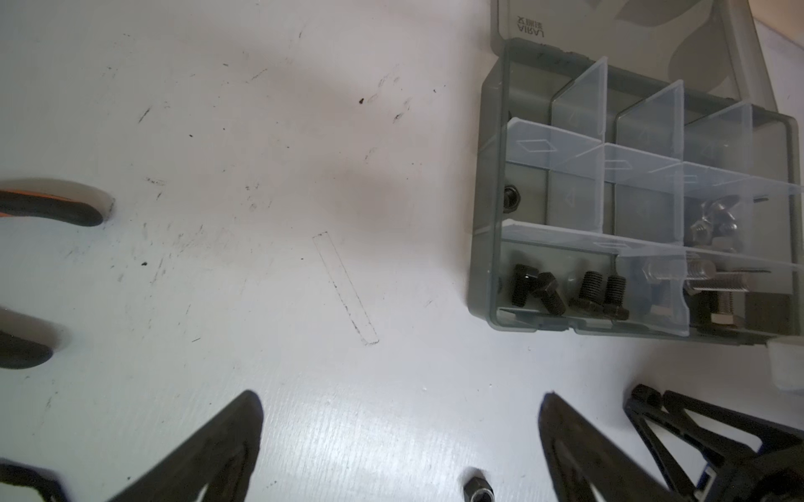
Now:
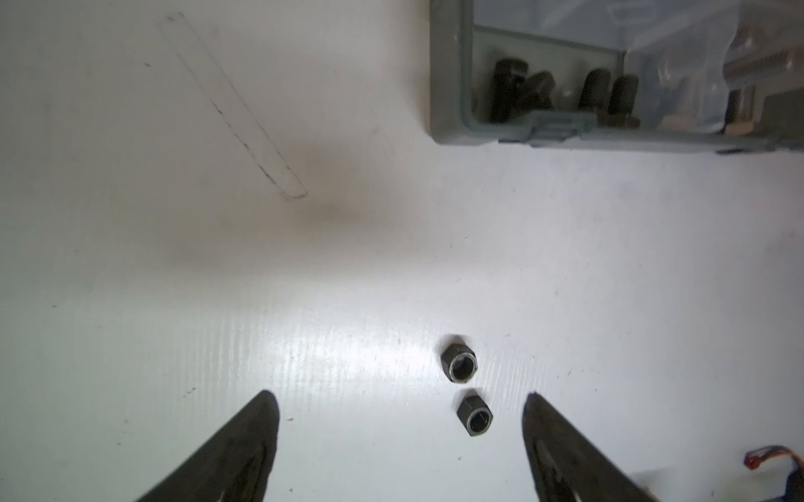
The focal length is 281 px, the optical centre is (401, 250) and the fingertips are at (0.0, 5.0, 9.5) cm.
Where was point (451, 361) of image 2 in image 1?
[472, 494]
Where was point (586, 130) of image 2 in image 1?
[580, 327]
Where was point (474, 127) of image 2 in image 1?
[498, 322]
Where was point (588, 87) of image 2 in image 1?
[585, 283]
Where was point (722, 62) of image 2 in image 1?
[687, 280]
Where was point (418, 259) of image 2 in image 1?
[451, 398]
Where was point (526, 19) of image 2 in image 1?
[540, 239]
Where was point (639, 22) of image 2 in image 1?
[624, 245]
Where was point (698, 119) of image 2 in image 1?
[674, 320]
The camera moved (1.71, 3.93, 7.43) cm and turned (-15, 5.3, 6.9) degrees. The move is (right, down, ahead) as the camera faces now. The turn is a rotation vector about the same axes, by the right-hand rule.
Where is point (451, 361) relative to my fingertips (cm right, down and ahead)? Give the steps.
In image 1: (472, 494)
Lens distortion: small, but non-square pixels can throw off triangulation
Depth by eye: about 17.8 cm
Right of the camera: about 3.2 cm
Down from the camera: about 6.6 cm
Offset = (right, down, depth) - fingertips = (3.2, 6.6, 17.8) - (0.0, 5.0, 9.5) = (3.2, 1.6, 8.3) cm
Between the fingers? no
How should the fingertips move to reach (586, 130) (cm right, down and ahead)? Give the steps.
In image 1: (580, 327)
Lens distortion: small, but non-square pixels can throw off triangulation
Depth by eye: about 13.9 cm
Right of the camera: about 9.2 cm
Down from the camera: about -5.6 cm
Offset = (right, down, depth) - fingertips = (9.2, -5.6, 13.9) - (0.0, 5.0, 9.5) = (9.2, -10.6, 4.4) cm
Between the fingers? no
